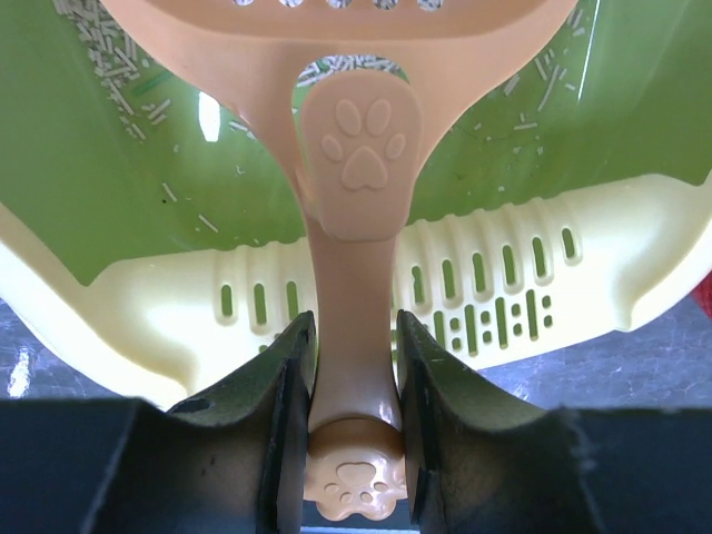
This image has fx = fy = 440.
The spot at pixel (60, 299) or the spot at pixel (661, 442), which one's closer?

The spot at pixel (661, 442), by the look of it.

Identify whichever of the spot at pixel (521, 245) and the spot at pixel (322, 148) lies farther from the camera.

That's the spot at pixel (521, 245).

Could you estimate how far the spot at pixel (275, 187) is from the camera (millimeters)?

Roughly 225 mm from the viewpoint.

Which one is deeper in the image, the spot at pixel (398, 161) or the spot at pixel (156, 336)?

Probably the spot at pixel (156, 336).

